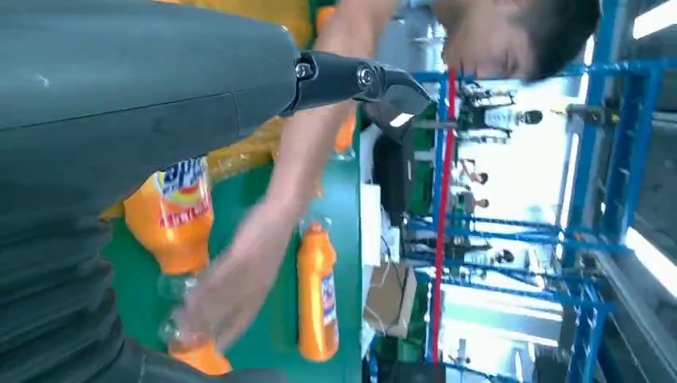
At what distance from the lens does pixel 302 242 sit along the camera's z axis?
2.131 ft

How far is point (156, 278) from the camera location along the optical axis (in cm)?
37.3
